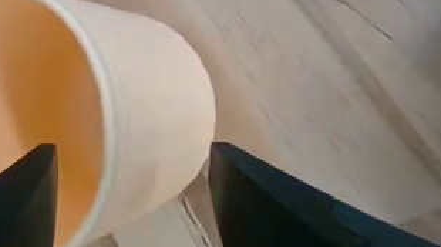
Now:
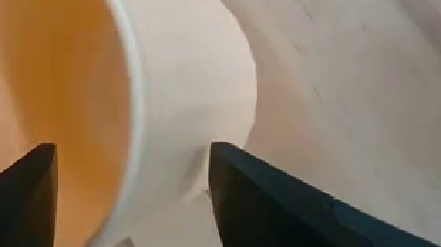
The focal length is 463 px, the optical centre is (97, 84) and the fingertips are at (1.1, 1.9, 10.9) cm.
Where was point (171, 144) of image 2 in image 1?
[140, 157]
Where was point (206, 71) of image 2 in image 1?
[168, 97]
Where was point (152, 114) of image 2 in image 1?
[122, 133]
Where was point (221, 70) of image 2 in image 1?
[183, 94]
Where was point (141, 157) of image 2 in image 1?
[114, 168]
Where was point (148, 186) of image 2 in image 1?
[123, 192]
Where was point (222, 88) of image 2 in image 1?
[184, 109]
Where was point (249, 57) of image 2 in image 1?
[208, 83]
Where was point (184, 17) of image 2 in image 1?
[149, 56]
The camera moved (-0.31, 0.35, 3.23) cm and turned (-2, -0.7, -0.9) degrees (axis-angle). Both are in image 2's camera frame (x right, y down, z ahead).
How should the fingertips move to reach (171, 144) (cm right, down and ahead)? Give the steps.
In image 1: (140, 157)
Lens distortion: small
With the camera's turn undone = (140, 157) rotated by (2, 0.7, 0.9) degrees = (144, 141)
Disparity in x = 144 - 171 = -27 px
Pixels from centre = 144 - 97 = 47 px
Depth = (focal length * move right - pixels from centre * move ahead) / disparity = (463 * (-0.31) - 47 * 3.23) / (-27) = (-143.53 - 151.81) / (-27) = -295.34 / (-27) = 10.9 cm
Right of the camera = (x - centre x) * depth / focal length = (171 - 97) * 10.9 / 463 = 1.7 cm
Down from the camera = (y - centre y) * depth / focal length = (144 - 84) * 10.9 / 463 = 1.4 cm
Offset = (right, down, depth) - fingertips = (1.7, 1.4, 10.9) - (1.1, 1.9, 10.9) = (0.6, -0.5, 0.0) cm
Between the fingers? yes
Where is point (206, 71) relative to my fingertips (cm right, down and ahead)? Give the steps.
In image 1: (168, 97)
Lens distortion: small
With the camera's turn undone = (168, 97) rotated by (2, 0.7, 0.9) degrees = (174, 82)
Disparity in x = 174 - 206 = -32 px
Pixels from centre = 174 - 97 = 77 px
Depth = (focal length * move right - pixels from centre * move ahead) / disparity = (463 * (-0.31) - 77 * 3.23) / (-32) = (-143.53 - 248.71) / (-32) = -392.24 / (-32) = 12.3 cm
Right of the camera = (x - centre x) * depth / focal length = (206 - 97) * 12.3 / 463 = 2.9 cm
Down from the camera = (y - centre y) * depth / focal length = (71 - 84) * 12.3 / 463 = -0.3 cm
Offset = (right, down, depth) - fingertips = (2.9, -0.3, 12.3) - (1.1, 1.9, 10.9) = (1.8, -2.2, 1.4) cm
Between the fingers? no
